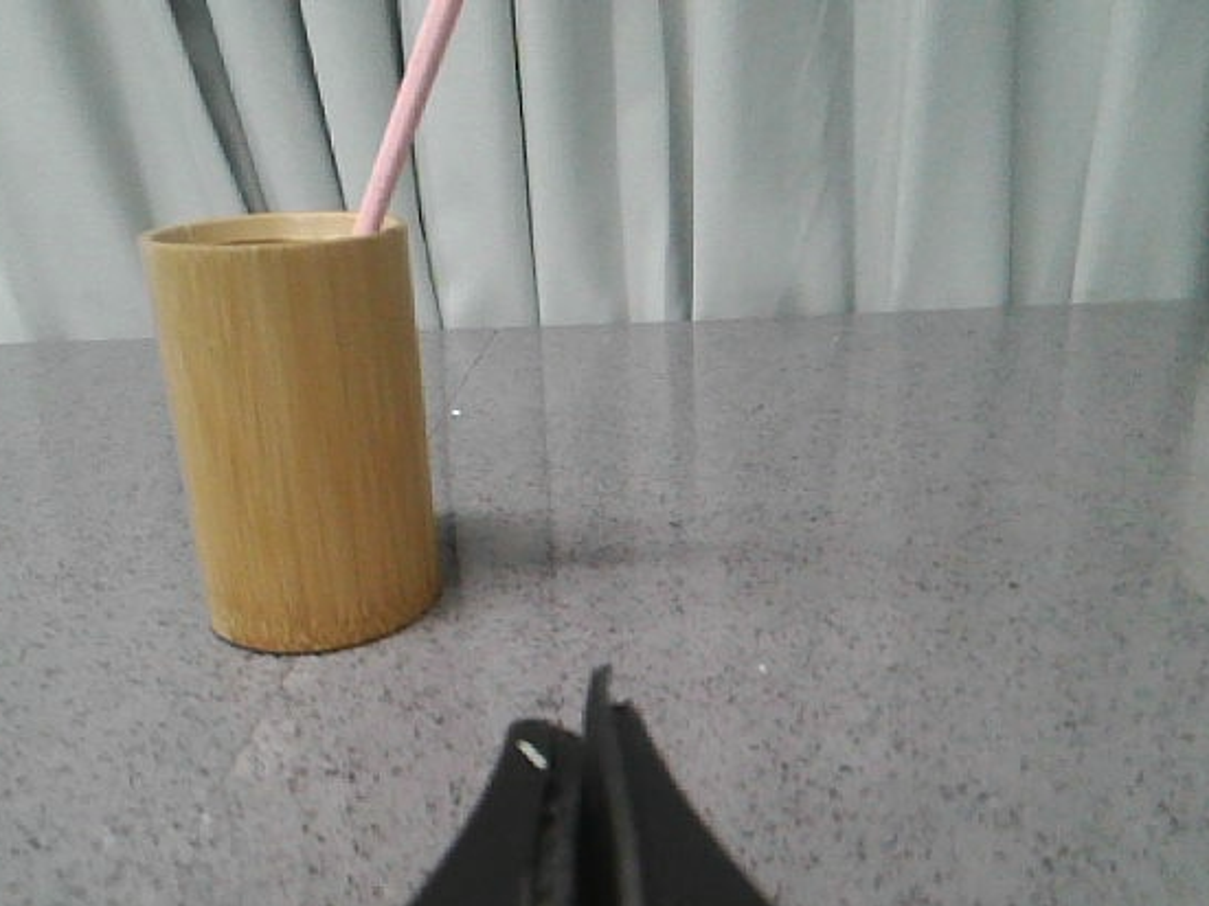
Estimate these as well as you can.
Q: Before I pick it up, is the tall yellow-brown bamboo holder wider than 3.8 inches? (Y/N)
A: N
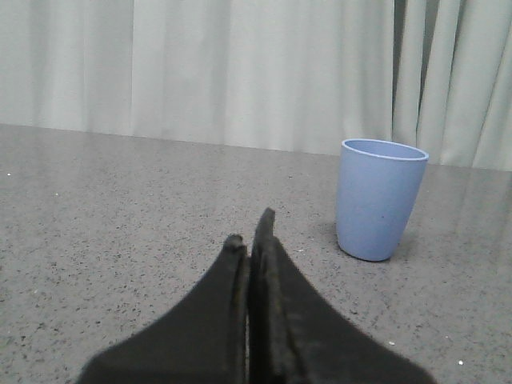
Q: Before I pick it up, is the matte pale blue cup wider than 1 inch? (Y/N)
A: Y
